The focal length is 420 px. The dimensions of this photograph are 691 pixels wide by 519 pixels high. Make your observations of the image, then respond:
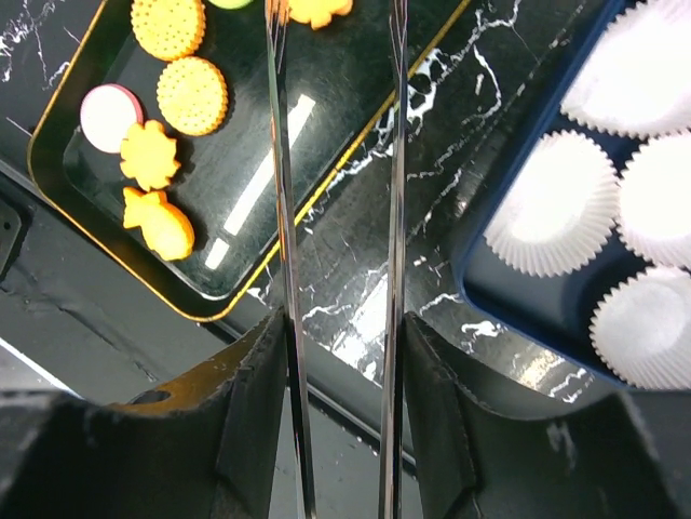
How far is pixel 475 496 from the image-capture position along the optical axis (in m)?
0.068

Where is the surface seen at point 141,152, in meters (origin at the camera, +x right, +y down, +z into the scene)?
(-0.139, -0.074, 0.281)

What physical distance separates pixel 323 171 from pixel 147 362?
20.4 centimetres

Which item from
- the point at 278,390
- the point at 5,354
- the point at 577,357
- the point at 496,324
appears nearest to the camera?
the point at 278,390

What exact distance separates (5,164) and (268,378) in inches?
13.66

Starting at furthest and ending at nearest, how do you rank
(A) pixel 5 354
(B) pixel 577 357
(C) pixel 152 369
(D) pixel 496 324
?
(A) pixel 5 354 → (C) pixel 152 369 → (D) pixel 496 324 → (B) pixel 577 357

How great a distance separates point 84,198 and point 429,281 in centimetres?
25.8

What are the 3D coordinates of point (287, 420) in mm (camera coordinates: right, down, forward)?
(-46, 115, 311)

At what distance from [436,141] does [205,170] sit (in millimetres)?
157

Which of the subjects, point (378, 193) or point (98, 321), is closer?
point (378, 193)

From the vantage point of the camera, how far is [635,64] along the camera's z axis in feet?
0.733

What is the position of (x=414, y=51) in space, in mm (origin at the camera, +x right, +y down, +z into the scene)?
(39, -128, 253)

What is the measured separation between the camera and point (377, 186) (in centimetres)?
27.6

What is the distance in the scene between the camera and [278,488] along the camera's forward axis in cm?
32.9

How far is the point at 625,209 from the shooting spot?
22.7cm

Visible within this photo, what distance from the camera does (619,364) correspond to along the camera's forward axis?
24.1 centimetres

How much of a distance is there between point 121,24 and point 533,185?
281mm

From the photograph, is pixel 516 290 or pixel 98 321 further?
pixel 98 321

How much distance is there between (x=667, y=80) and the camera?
220 millimetres

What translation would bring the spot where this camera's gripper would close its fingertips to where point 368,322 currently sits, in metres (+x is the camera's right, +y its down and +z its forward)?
(0.015, 0.021, 0.146)

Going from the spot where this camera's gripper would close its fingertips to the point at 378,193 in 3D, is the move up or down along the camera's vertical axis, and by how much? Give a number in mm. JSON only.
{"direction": "up", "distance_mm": 66}

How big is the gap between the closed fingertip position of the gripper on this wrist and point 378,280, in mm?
140

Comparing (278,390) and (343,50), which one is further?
(343,50)

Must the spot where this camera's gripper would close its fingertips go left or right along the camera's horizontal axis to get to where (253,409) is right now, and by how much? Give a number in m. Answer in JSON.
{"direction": "left", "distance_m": 0.020}

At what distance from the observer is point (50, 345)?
34.2 cm

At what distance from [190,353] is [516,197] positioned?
0.836 ft

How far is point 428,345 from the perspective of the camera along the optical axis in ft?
0.351
